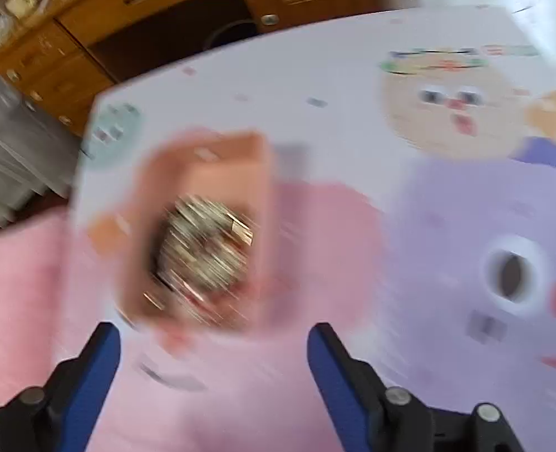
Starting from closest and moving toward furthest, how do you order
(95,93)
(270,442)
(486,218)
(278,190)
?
(270,442) < (486,218) < (278,190) < (95,93)

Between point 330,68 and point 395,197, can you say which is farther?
point 330,68

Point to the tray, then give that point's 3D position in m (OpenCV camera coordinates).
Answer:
(240, 156), at (-0.036, -0.069, 0.332)

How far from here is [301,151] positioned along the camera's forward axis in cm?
33.6

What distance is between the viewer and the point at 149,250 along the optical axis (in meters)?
0.321

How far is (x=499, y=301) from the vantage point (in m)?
0.238

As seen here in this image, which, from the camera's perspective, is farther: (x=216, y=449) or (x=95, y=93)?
(x=95, y=93)

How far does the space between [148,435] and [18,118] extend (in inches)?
48.92

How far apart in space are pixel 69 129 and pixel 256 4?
0.868 meters

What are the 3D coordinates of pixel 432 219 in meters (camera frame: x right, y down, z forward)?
(0.137, -0.006, 0.278)

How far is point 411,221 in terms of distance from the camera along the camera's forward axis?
0.283m

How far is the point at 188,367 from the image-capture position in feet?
0.931

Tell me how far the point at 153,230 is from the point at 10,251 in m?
0.537

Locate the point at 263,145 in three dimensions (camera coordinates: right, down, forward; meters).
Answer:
(-0.011, -0.070, 0.293)

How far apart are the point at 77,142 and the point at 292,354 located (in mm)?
1364

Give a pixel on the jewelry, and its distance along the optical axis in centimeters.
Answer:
(207, 261), 27.8 centimeters

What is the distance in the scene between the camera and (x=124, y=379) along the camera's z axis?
0.960 feet

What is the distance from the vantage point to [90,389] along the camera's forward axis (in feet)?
0.249

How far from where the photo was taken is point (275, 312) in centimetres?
28.4
